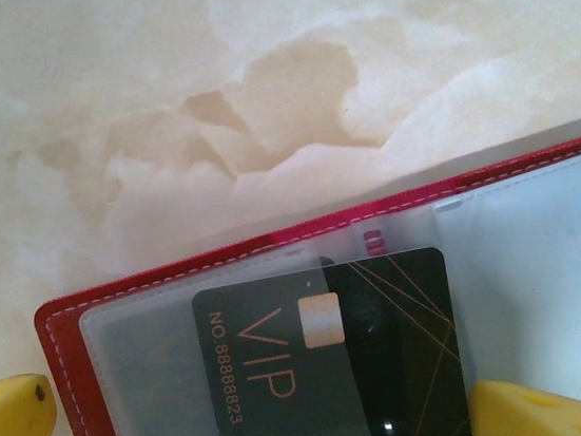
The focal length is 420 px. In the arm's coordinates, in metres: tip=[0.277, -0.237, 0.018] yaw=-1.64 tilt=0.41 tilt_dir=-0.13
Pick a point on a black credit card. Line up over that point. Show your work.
Black credit card: pixel (331, 360)
Where the gripper would land: (259, 398)
Gap right in the image ≈ 0.015 m
Gap up in the image ≈ 0.010 m
Image right, in the arm's axes = (cos(yaw), sin(yaw)) = (cos(-1.64), sin(-1.64)) = (-0.069, -0.998)
Image up, in the arm's axes = (-sin(yaw), cos(yaw)) = (0.998, -0.069)
Move = gap right · image right + gap up · image up = 0.015 · (-0.069, -0.998) + 0.010 · (0.998, -0.069) = (0.009, -0.016) m
Target = tip + move = (0.277, -0.237) + (0.009, -0.016) = (0.286, -0.253) m
Distance to move = √(0.009² + (-0.016)²) = 0.018 m
Lined up before the move (within 0.02 m)? 0.018 < 0.02, so yes
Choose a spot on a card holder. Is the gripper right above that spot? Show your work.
Card holder: pixel (514, 225)
Where the gripper would land: (259, 398)
Gap right in the image ≈ 0.055 m
Gap up in the image ≈ 0.039 m
Image right, in the arm's axes = (cos(yaw), sin(yaw)) = (cos(-1.64), sin(-1.64)) = (-0.069, -0.998)
Image up, in the arm's axes = (-sin(yaw), cos(yaw)) = (0.998, -0.069)
Move = gap right · image right + gap up · image up = 0.055 · (-0.069, -0.998) + 0.039 · (0.998, -0.069) = (0.035, -0.058) m
Target = tip + move = (0.277, -0.237) + (0.035, -0.058) = (0.312, -0.295) m
Distance to move = √(0.035² + (-0.058)²) = 0.068 m
Lined up (within 0.02 m)? 0.068 ≥ 0.02, so no
